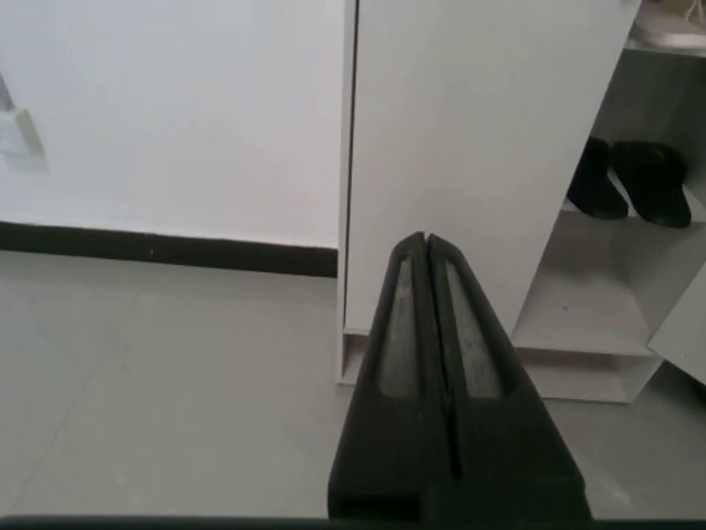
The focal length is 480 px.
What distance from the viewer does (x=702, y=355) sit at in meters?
0.630

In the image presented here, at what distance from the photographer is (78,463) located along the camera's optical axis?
684 millimetres

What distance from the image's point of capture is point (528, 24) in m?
0.403

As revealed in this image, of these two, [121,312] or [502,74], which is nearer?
[502,74]

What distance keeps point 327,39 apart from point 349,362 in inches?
18.85

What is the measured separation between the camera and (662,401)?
783 mm

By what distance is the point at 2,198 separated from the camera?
0.908 m

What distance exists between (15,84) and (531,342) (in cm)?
86.8

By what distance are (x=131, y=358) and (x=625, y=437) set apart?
0.806 m

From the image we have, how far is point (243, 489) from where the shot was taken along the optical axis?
660mm

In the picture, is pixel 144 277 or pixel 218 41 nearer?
pixel 218 41

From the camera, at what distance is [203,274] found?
0.938m

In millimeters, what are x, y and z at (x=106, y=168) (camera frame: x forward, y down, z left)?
(851, -164, 417)

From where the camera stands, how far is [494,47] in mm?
417

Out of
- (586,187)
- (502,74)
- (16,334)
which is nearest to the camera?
(502,74)

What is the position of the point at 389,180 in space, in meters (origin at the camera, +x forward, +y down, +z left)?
(0.507, -0.089, -0.038)

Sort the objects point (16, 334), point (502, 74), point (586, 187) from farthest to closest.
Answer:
point (16, 334) → point (586, 187) → point (502, 74)

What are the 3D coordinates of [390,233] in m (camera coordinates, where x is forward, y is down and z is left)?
(0.552, -0.036, -0.043)

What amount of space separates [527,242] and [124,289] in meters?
0.723

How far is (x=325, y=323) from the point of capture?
2.845 feet

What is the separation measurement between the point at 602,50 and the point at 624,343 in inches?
18.27

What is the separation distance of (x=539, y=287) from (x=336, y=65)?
0.470 meters

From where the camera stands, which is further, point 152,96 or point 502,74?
point 152,96
